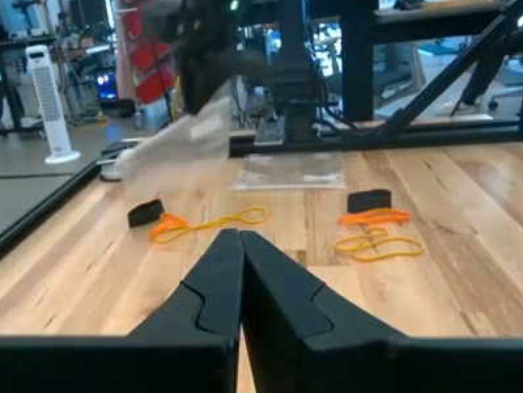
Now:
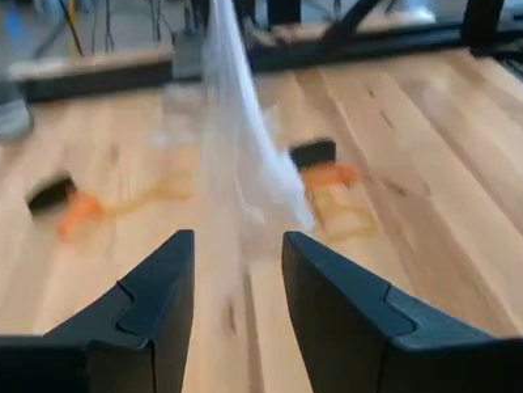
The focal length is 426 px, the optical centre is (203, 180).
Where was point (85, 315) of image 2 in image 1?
on the gripper
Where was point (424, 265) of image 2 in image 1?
[464, 278]
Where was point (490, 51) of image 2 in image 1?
out of view
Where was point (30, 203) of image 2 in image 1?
[130, 216]
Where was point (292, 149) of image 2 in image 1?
[350, 195]
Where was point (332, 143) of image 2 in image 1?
[387, 192]
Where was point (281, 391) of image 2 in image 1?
hidden
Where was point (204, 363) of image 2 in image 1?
hidden
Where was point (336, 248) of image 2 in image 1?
[385, 262]
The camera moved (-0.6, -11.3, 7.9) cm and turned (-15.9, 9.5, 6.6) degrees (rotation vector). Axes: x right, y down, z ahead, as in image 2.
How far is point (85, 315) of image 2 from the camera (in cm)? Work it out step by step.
In image 1: it moves with the camera, so can't triangulate
Depth ≈ 6.4 cm
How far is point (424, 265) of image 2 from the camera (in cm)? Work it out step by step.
In image 1: (464, 278)
Lens distortion: small
Corrected for the turn = (464, 278) rotated by (15.9, -9.5, -6.6) degrees = (374, 131)
Disparity in y = 131 − 265 = -134 px
Pixels from centre = 131 − 180 = -49 px
Depth = (focal length × move down − pixels from centre × move ahead) / disparity = (426 × (-11.3) − (-49) × 7.9) / (-134) = (-4813.8 − (-387.1)) / (-134) = -4426.7 / (-134) = 33.0 cm
